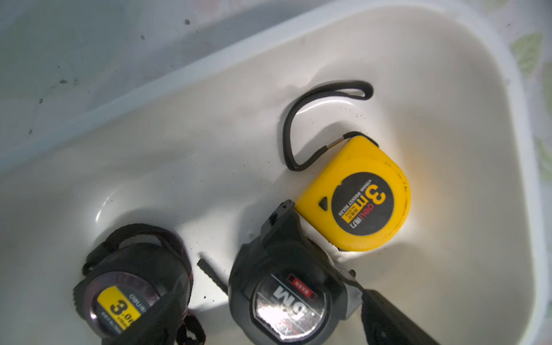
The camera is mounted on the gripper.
Q1. Tell me how far into the scene the storage box at <448, 74> sits, measured from the camera.
A) 0.080 m
B) 0.366 m
C) 0.037 m
D) 0.171 m
A1. A

Q2. how far away is pixel <107, 20> from the camera in this shot
A) 0.121 m
B) 0.070 m
C) 0.041 m
A2. A

Q3. Quick one: depth of pixel <150, 293>?
A) 0.073 m
B) 0.114 m
A3. B

Q4. In three-dimensional space, how far apart are pixel <188, 136> and the storage box at <448, 74>?
A) 0.139 m
B) 0.078 m
A4. A

Q5. How far into the scene is pixel <367, 246>, counting from the camera?
A) 0.043 m
B) 0.114 m
C) 0.070 m
D) 0.027 m
A5. B

